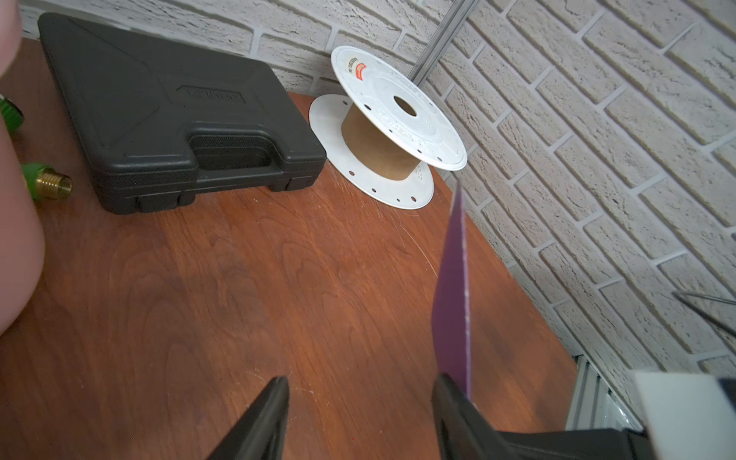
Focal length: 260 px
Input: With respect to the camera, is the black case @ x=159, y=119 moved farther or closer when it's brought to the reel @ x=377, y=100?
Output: Farther.
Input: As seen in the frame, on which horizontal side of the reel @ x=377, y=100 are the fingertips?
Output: Left.
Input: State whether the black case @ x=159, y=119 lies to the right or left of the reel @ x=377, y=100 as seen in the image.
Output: Left.
